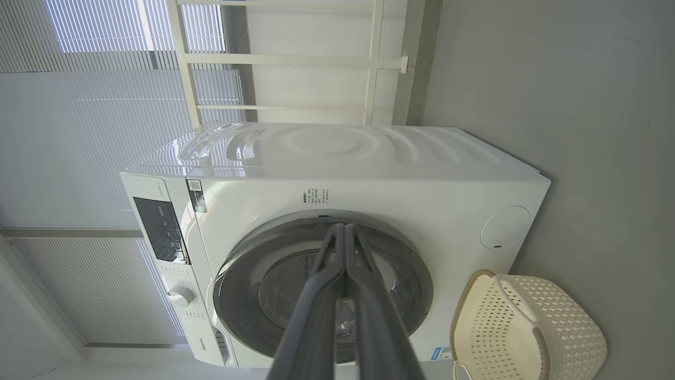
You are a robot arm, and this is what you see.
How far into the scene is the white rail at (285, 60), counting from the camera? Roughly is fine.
101 cm
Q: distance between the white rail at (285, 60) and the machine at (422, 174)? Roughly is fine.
81 cm
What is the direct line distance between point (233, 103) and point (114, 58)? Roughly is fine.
55 cm
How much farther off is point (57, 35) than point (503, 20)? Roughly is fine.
39 cm
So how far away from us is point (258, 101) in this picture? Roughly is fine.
110 cm
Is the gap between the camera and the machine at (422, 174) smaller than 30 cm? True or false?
false
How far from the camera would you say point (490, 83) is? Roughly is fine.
67 cm
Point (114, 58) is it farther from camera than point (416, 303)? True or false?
true
